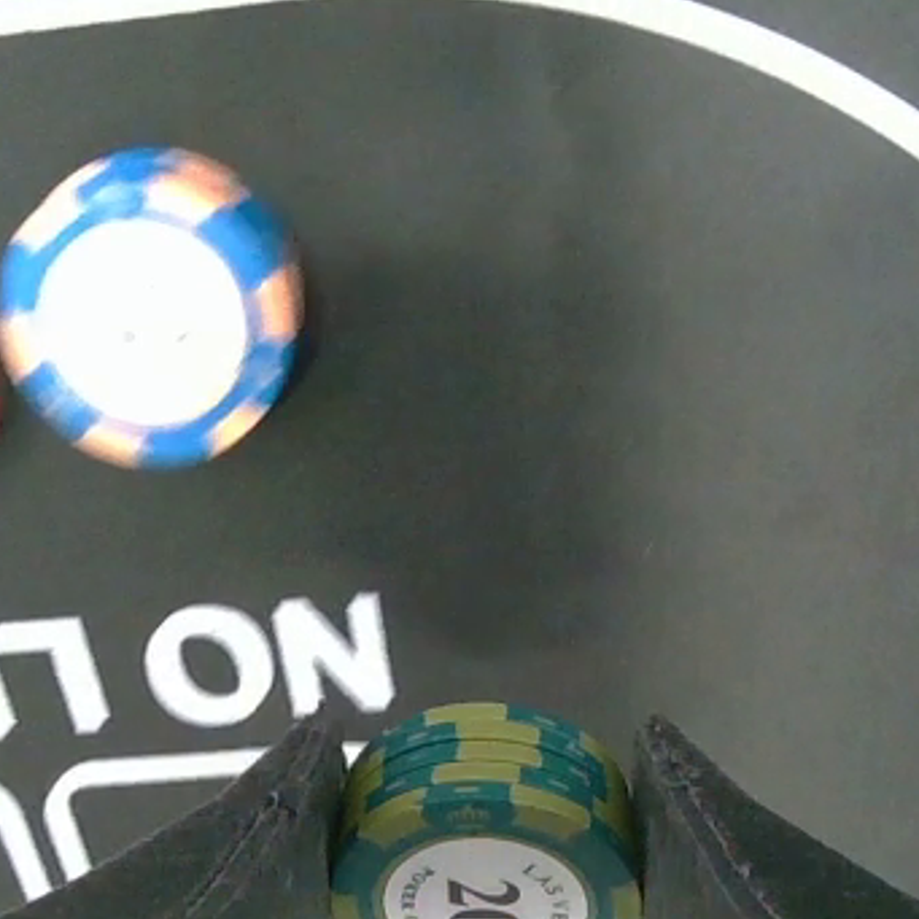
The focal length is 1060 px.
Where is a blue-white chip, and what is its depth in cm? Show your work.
Location: (149, 287)
Opposite edges: (44, 200), (259, 416)
Size in pixels = √((259 - 44)² + (416 - 200)²) = 305 px
Physical size ≈ 3.9 cm
Depth = focal length · physical size / size in pixels = 1060 · 3.9 / 305 = 13.6 cm
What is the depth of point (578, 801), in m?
0.13
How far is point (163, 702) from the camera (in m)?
0.19
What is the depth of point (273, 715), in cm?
19.5
